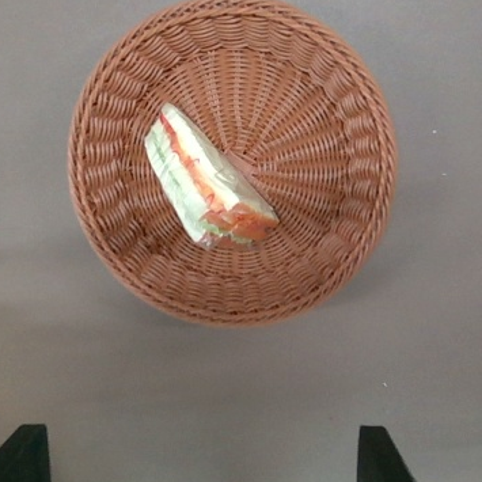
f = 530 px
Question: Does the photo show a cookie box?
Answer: no

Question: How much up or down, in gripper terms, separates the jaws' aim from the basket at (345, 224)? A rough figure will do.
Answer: up by 3 cm

